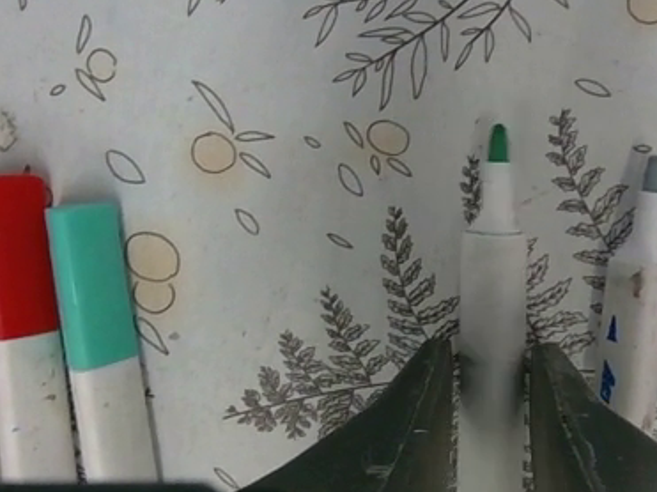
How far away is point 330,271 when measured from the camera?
15.4cm

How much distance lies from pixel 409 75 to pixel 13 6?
0.076 meters

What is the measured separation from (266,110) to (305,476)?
8.6cm

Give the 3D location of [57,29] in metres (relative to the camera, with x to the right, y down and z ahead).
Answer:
(-0.050, -0.041, 0.159)

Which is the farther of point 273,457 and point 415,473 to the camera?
point 273,457

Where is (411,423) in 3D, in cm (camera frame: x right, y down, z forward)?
(1.1, 2.3, 10.0)

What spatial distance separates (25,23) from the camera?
160 millimetres

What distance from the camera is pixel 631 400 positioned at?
0.450ft

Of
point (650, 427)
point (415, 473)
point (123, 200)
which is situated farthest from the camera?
point (123, 200)

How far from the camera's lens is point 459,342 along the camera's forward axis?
0.149 meters

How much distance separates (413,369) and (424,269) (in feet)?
0.100

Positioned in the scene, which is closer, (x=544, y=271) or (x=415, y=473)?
(x=415, y=473)

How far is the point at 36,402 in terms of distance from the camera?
160 millimetres

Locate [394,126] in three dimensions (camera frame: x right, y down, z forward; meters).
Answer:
(0.013, -0.023, 0.148)

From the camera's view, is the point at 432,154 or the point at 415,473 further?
the point at 432,154

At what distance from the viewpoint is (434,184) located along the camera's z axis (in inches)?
5.83

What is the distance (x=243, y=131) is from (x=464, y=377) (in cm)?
6.4

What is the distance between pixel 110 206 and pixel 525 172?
7.9 cm

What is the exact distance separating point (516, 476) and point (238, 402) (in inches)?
2.28

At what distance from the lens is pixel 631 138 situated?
0.139 meters

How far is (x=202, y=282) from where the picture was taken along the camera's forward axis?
6.27 inches

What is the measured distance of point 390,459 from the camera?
0.289ft

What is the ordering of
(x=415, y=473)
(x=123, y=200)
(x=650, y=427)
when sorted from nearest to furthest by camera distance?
(x=415, y=473), (x=650, y=427), (x=123, y=200)
